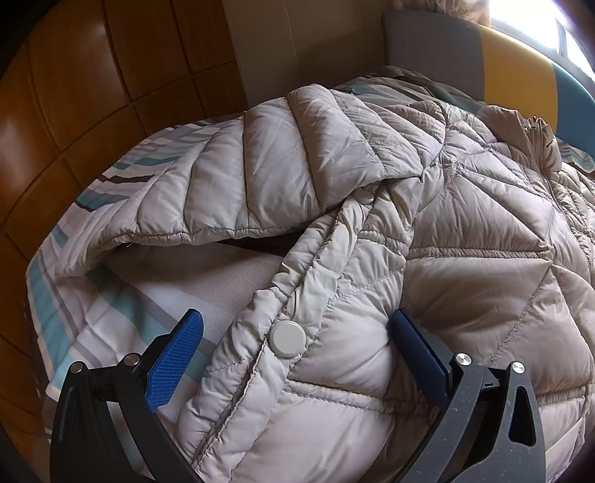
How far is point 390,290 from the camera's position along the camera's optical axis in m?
0.11

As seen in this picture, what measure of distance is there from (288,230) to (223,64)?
1.49m

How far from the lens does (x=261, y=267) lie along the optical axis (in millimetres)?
147

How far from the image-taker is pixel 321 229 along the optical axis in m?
0.13

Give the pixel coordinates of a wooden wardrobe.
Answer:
(93, 93)

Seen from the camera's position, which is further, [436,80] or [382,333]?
[436,80]

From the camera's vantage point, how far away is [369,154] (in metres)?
0.14

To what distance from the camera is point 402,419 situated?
7.4 centimetres

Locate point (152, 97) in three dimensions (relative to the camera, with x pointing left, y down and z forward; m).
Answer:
(0.705, -0.718, 0.757)

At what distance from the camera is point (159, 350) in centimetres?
7.1

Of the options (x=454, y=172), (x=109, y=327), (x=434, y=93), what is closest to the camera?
(x=109, y=327)

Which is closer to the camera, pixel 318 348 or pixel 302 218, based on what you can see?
pixel 318 348

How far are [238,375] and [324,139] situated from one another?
0.15 m

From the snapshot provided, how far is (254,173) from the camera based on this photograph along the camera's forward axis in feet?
0.47

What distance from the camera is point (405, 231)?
0.13 m

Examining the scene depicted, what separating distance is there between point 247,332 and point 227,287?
5.9cm

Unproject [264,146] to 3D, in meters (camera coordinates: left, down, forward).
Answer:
(0.024, -0.072, 0.152)

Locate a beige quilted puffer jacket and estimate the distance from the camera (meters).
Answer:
(427, 230), 0.128 meters

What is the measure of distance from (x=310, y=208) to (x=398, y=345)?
0.09 meters

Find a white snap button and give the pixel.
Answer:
[287, 338]
